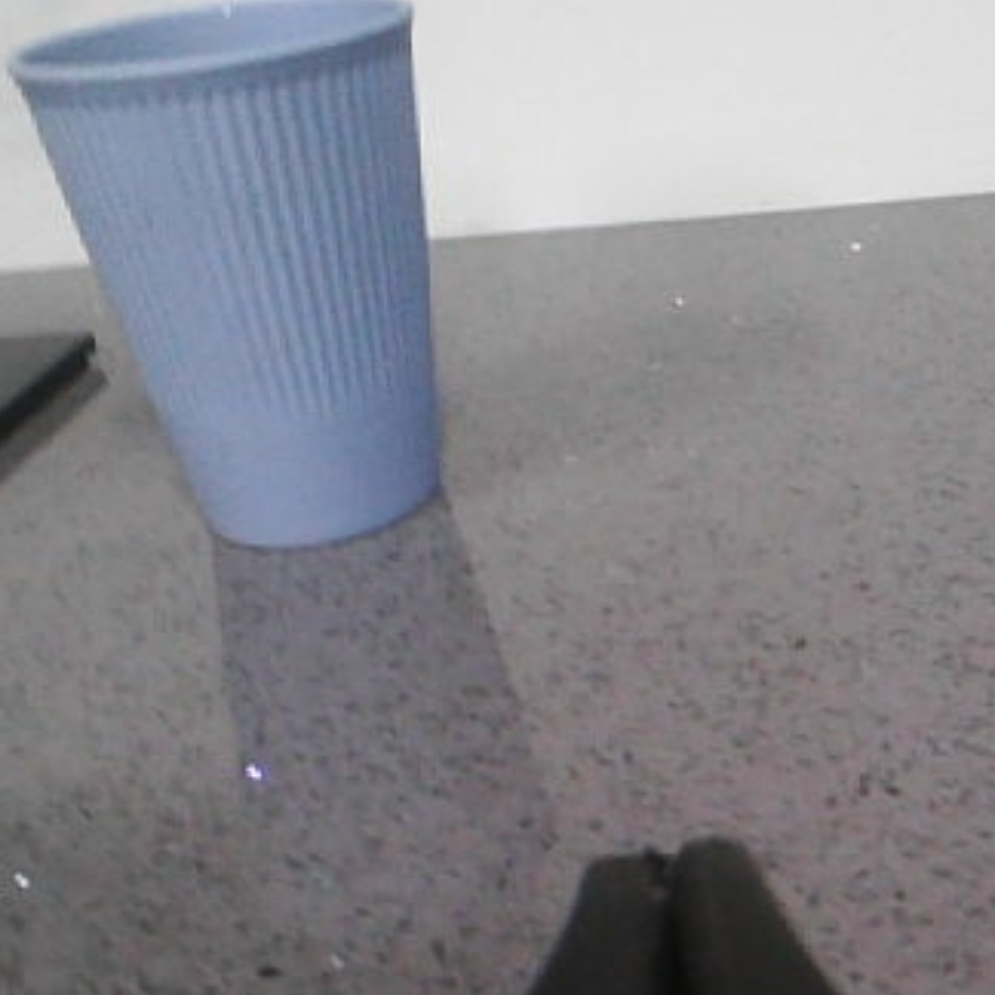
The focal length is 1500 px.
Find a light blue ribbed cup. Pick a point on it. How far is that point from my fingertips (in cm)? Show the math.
Where the fingertips would meet: at (683, 960), depth ≈ 11.7 cm
Light blue ribbed cup: at (250, 262), depth ≈ 29.7 cm
Forward = object depth - fingertip depth = 29.7 - 11.7 = 18.0 cm
Right of the fingertips ≈ -8.4 cm
Down from the fingertips ≈ -8.9 cm
Total distance = sqrt(forward^2 + right^2 + down^2) = sqrt(18.0^2 + (-8.4)^2 + (-8.9)^2) = 21.8 cm
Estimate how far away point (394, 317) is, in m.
0.32
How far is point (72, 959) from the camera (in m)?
0.22
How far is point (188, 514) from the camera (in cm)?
36.3
